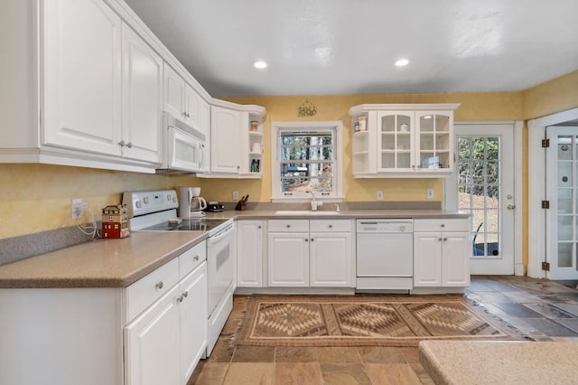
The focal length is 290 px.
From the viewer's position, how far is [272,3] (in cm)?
193

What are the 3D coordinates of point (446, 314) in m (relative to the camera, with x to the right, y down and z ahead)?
(1.44, 1.12, 2.68)

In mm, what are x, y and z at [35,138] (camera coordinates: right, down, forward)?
(-918, -195, 1062)

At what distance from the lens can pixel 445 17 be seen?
2098 millimetres

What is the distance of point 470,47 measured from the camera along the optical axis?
8.32ft

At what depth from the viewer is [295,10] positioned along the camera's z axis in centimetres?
200

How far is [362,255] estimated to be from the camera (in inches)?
123

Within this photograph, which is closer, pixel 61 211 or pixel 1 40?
pixel 1 40

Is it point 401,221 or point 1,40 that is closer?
point 1,40

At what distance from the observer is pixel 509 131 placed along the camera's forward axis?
12.2ft

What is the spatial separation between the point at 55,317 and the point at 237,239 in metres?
2.11

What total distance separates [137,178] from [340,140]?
2.34 m

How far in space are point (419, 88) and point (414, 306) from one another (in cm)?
247

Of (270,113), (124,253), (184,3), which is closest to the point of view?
(124,253)

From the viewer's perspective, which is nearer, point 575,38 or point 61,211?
point 61,211

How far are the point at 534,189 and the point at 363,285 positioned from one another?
8.23 feet

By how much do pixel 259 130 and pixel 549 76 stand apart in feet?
10.8

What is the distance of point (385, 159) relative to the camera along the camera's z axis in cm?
350

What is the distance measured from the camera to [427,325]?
249 centimetres

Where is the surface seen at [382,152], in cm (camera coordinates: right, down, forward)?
(108, -47, 340)

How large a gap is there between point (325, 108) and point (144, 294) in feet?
10.1

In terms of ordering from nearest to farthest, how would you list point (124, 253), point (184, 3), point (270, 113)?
1. point (124, 253)
2. point (184, 3)
3. point (270, 113)

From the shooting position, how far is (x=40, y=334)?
1036 mm
